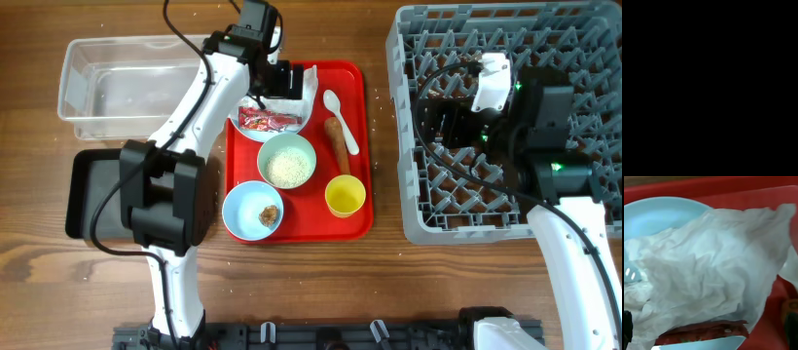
1. To aim at the red wrapper located at column 704, row 330, where should the TCP go, across and up or down (mm)? Roughly is fine. Reply in plain English.
3 millimetres left and 47 millimetres down, roughly.
2. distance gripper fingertips→the crumpled white napkin located at column 709, row 267 (mm)? Roughly is fine. Reply in plain English.
The gap is 70 millimetres.
3. would 52 millimetres of forward travel leave the gripper short of the red wrapper located at column 704, row 330
Return a boolean.
False
